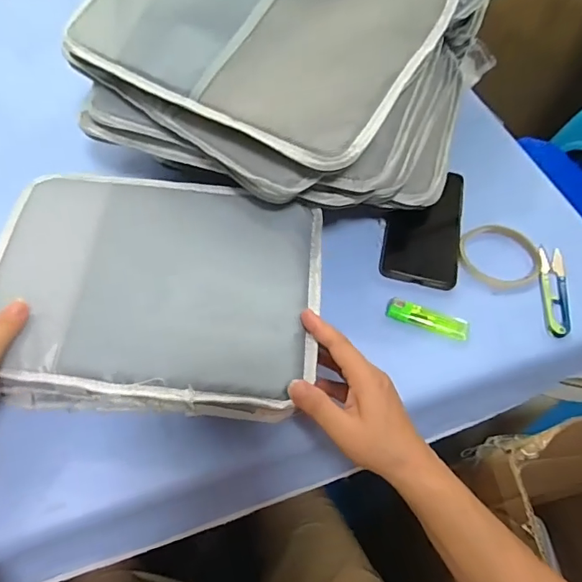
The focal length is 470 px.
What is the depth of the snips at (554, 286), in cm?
50.0
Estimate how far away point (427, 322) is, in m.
0.469
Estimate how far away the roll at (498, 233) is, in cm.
51.5
